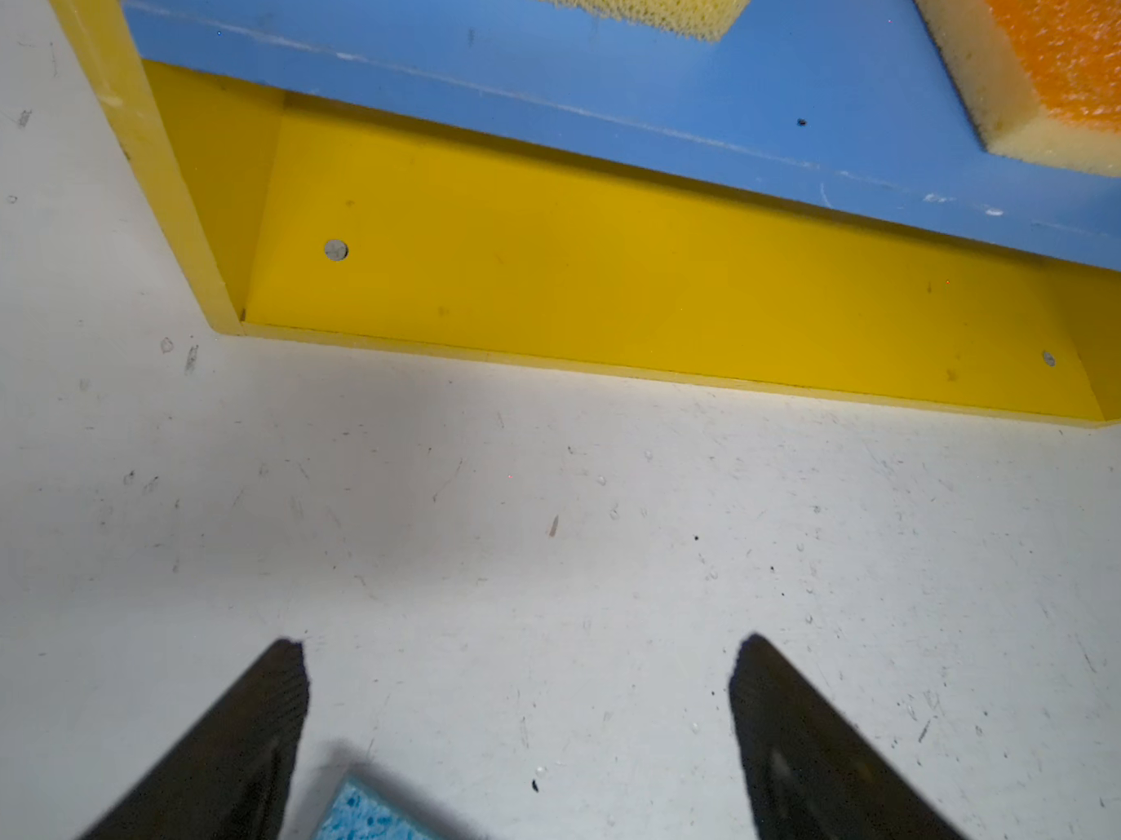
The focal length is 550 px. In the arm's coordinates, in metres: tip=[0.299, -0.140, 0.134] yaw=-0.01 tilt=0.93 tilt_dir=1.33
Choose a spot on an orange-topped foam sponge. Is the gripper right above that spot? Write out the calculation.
Orange-topped foam sponge: pixel (1076, 85)
Spot straight below the gripper: (417, 634)
Error right in the picture ≈ 0.144 m
Error up in the picture ≈ 0.125 m
Picture right, in the arm's axes = (cos(yaw), sin(yaw)) = (cos(-0.01), sin(-0.01)) = (1.000, -0.010)
Picture up, in the arm's axes = (-sin(yaw), cos(yaw)) = (0.010, 1.000)
Move = error right * picture right + error up * picture up = 0.144 * (1.000, -0.010) + 0.125 * (0.010, 1.000) = (0.145, 0.124) m
New position = tip + move = (0.299, -0.140) + (0.145, 0.124) = (0.444, -0.016) m
Length of the move = sqrt(0.145^2 + 0.124^2) = 0.191 m
Lined up (within 0.02 m)? 0.191 >= 0.02, so no
